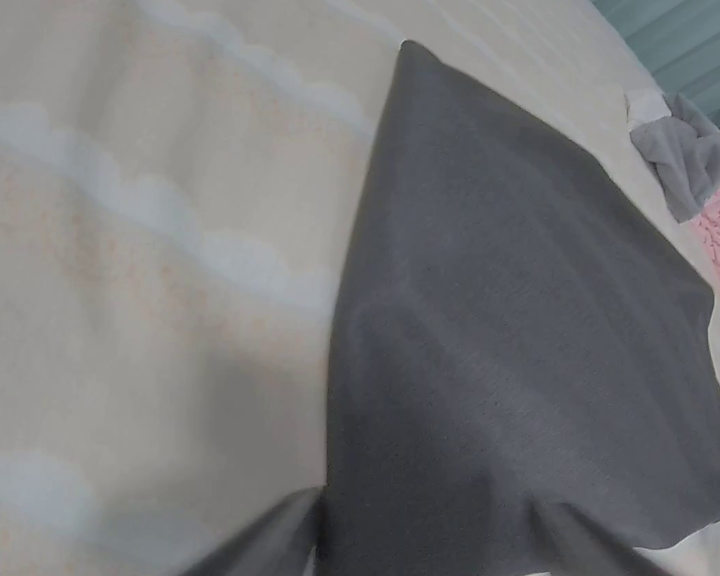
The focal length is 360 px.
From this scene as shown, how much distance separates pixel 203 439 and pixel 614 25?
174.3cm

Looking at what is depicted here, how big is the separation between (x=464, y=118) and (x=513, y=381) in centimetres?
11.5

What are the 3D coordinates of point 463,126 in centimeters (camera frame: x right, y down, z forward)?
(4.3, -7.1, 14.5)

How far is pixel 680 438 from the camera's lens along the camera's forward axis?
180 millimetres

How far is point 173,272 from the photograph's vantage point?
9.3cm

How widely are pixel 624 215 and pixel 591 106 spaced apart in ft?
0.608

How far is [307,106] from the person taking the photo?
132 mm

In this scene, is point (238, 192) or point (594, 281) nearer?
point (238, 192)

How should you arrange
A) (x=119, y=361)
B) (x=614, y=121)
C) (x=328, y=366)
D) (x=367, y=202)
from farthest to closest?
(x=614, y=121) → (x=367, y=202) → (x=328, y=366) → (x=119, y=361)

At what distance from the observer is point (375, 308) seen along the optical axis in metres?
0.108

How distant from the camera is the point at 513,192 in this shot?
0.484ft

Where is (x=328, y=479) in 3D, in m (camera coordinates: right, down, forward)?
(-0.010, 0.053, 0.093)

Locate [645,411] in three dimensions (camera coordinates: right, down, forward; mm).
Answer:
(168, 72, 163)

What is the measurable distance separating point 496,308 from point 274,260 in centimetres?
8.0

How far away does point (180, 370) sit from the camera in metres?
0.085

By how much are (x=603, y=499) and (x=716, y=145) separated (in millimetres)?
471

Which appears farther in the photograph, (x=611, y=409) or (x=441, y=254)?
(x=611, y=409)

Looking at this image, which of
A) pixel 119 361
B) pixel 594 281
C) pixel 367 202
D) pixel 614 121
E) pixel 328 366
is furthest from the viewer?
pixel 614 121

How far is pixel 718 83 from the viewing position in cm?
93.5

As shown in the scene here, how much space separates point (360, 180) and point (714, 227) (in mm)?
611

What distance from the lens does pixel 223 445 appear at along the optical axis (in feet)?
0.273

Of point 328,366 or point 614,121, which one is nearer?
point 328,366

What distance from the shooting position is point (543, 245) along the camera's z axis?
0.487 ft
